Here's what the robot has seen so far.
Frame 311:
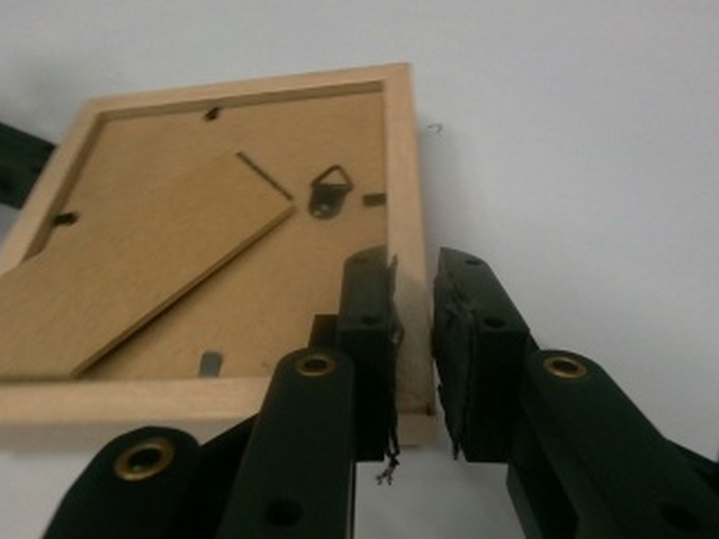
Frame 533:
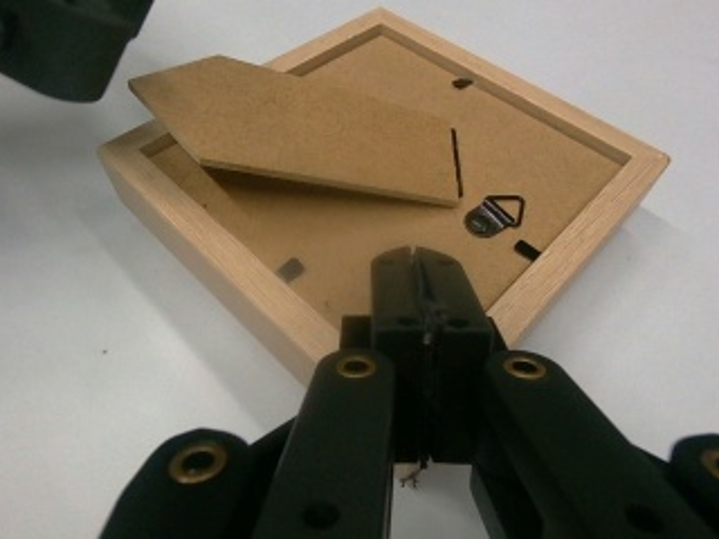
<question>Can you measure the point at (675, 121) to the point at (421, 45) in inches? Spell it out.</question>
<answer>Five inches</answer>
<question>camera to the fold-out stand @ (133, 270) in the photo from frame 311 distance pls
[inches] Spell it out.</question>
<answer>Four inches</answer>
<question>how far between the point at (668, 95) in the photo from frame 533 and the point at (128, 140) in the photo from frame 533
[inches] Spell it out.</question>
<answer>Nine inches</answer>
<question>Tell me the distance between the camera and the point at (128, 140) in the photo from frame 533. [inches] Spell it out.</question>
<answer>Six inches</answer>
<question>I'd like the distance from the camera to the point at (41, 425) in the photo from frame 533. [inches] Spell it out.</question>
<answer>Five inches</answer>
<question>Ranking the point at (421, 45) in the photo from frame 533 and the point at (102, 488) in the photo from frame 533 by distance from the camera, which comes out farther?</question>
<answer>The point at (421, 45) in the photo from frame 533</answer>
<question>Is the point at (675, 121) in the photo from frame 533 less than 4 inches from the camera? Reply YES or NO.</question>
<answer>NO</answer>
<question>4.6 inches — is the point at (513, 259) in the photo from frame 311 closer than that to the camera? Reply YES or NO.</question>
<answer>NO</answer>
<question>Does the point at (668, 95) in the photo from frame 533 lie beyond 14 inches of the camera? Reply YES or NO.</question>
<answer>NO</answer>
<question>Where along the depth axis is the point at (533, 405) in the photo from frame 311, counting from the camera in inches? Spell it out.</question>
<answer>Three inches</answer>
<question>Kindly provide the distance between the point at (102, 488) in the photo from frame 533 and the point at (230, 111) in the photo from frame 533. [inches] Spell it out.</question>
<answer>Four inches</answer>
